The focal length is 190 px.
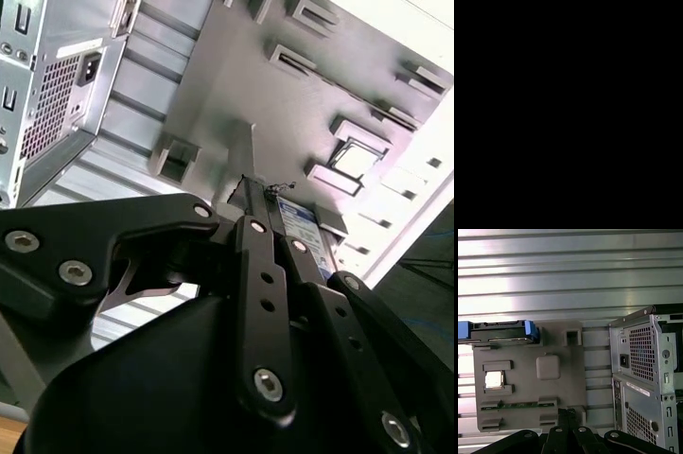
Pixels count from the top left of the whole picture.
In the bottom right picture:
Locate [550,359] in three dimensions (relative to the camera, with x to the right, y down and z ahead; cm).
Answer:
(-2.5, 2.2, 22.8)

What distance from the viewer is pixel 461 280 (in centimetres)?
35.8

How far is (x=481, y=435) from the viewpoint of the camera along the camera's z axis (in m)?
0.35

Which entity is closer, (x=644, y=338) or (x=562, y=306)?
(x=644, y=338)

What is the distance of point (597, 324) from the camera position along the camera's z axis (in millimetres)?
382

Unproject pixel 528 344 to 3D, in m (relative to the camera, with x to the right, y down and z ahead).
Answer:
(-0.076, 0.005, 0.329)

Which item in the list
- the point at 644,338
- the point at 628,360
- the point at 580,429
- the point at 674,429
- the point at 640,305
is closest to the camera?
the point at 580,429

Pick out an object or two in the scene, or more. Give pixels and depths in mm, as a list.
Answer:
- disk (486, 331): 211 mm

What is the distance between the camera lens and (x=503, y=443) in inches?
3.61

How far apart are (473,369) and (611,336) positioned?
0.28m

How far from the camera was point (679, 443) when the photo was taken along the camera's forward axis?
8.76 inches

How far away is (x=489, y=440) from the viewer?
353 millimetres

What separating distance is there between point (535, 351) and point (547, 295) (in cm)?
11.5

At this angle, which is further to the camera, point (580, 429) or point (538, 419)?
point (538, 419)

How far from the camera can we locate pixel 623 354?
0.34 metres

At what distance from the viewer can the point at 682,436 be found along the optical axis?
0.22 meters

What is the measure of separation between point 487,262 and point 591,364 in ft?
0.97

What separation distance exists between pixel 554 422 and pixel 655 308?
256mm
